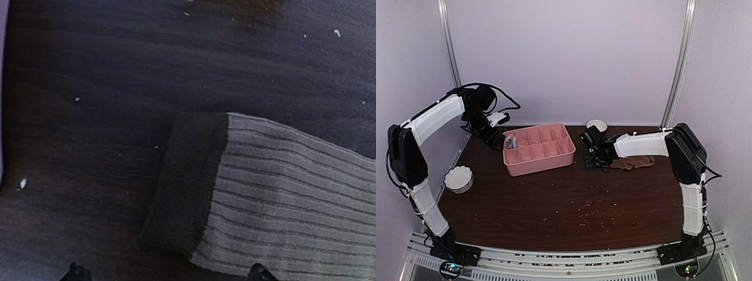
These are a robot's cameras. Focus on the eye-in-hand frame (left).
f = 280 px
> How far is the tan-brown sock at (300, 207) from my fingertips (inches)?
3.5 inches
